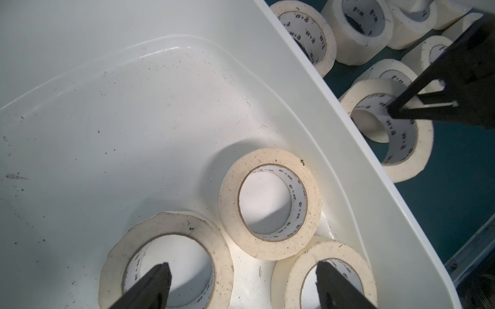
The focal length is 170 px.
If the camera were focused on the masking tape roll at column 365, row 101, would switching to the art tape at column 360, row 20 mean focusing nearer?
no
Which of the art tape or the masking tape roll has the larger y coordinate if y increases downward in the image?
the masking tape roll
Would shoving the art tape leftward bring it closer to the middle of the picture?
yes
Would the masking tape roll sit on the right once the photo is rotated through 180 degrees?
no
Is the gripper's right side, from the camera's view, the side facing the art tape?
yes
